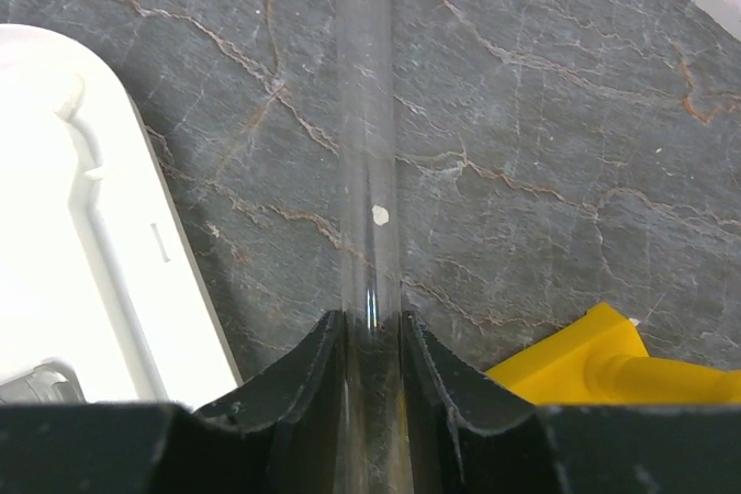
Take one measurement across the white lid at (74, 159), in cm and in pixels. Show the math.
True span ≈ 9.8 cm
Edge pixels: (73, 41), (76, 376)
Span in the image = √((76 − 73)² + (376 − 41)²) = 335 px
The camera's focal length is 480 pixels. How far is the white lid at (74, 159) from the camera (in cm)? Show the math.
Distance from the camera = focal length × true span / span in the image = 480 × 9.8 / 335 = 14.0 cm
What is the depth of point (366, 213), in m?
0.160
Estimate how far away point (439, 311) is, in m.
0.160
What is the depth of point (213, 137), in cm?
15.6
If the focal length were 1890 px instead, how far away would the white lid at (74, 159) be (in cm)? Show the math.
Distance from the camera = focal length × true span / span in the image = 1890 × 9.8 / 335 = 55.3 cm
